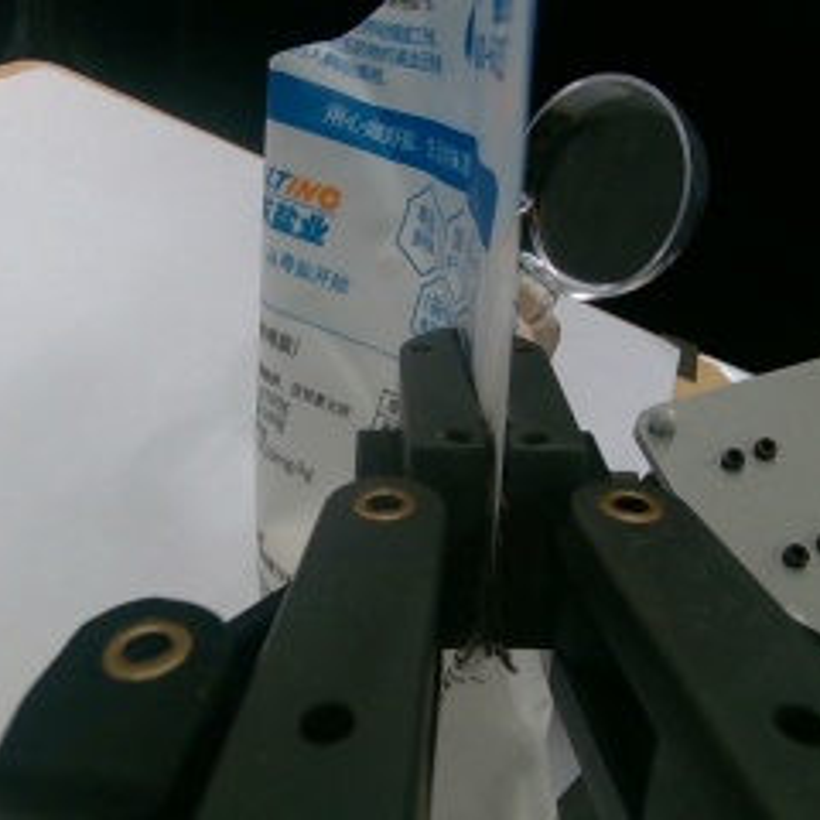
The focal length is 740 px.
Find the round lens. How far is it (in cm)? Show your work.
Position in the image: (606, 179)
Opposite edges: (609, 294), (621, 75)
Span in pixels = √((621 - 609)² + (294 - 75)²) = 219 px
Real span ≈ 7.6 cm
Depth = focal length × real span / span in pixels = 740 × 7.6 / 219 = 25.7 cm
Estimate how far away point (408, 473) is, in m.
0.087
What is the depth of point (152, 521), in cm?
29.3
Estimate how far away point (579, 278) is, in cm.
28.4
